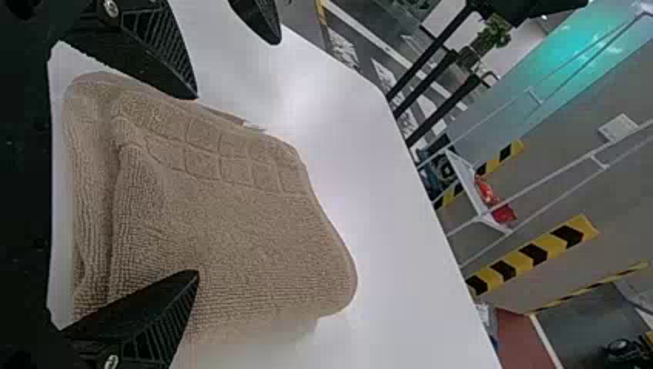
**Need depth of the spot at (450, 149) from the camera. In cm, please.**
243.4 cm

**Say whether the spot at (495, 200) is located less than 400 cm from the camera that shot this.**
yes

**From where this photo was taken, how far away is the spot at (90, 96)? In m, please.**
0.247 m

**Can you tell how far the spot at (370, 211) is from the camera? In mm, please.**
439 mm

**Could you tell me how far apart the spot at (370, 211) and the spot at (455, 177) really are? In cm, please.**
216.3 cm

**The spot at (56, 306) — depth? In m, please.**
0.176 m

